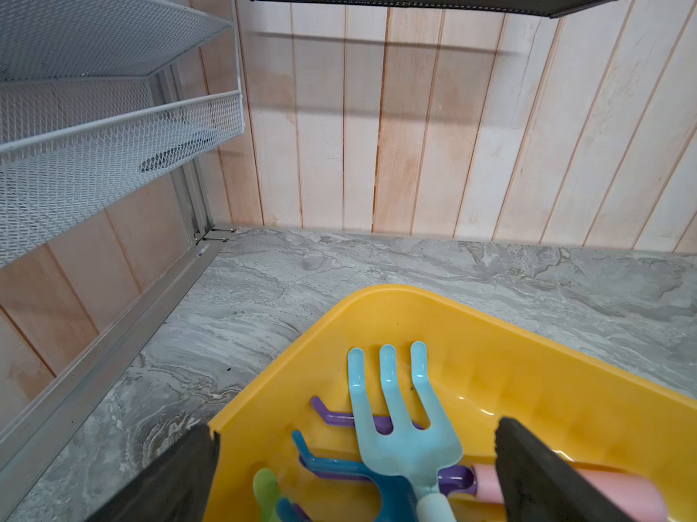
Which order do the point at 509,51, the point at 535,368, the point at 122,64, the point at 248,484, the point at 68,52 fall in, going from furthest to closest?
the point at 509,51 > the point at 122,64 > the point at 68,52 > the point at 535,368 > the point at 248,484

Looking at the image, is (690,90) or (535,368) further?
(690,90)

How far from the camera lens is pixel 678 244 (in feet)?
1.491

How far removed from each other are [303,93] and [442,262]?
276 mm

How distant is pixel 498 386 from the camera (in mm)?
210

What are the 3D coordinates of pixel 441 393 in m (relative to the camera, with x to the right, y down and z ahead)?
(0.075, 0.099, 0.231)

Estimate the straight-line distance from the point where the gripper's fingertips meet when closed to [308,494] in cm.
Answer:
11.3

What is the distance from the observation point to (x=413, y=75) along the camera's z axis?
37.2cm

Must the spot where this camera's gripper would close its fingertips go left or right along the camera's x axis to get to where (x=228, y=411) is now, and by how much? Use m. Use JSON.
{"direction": "left", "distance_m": 0.059}

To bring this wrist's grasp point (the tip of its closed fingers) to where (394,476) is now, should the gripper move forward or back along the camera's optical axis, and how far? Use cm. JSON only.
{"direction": "forward", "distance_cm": 7.1}

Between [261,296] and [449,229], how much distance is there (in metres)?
0.303

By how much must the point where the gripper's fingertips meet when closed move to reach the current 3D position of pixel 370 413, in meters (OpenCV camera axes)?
(0.013, 0.048, 0.108)

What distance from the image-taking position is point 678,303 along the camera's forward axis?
0.331m

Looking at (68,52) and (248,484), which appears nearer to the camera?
(248,484)

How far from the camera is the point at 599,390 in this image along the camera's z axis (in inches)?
6.70

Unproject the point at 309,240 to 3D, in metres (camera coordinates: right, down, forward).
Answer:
(-0.053, -0.026, 0.410)

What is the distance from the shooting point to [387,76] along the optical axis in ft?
1.225

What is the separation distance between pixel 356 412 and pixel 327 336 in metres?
0.056

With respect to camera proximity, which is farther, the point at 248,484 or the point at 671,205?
the point at 671,205

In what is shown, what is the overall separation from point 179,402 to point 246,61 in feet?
1.188

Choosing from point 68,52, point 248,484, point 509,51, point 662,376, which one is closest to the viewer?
point 248,484

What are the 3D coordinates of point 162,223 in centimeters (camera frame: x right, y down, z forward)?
(-25.2, -4.7, 40.5)

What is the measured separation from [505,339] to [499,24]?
13.93 inches

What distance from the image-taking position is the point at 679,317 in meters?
0.310

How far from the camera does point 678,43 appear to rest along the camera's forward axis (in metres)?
0.348

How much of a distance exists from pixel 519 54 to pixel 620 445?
392 millimetres

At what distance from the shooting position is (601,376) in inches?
6.58
